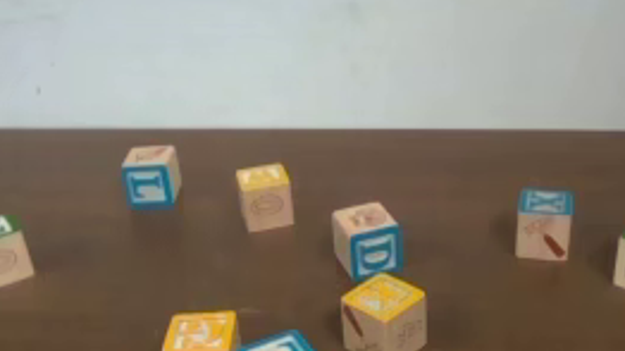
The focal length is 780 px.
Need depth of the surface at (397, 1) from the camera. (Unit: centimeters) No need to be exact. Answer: 59
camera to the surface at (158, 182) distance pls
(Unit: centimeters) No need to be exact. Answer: 53
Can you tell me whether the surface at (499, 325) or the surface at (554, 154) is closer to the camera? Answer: surface at (499, 325)
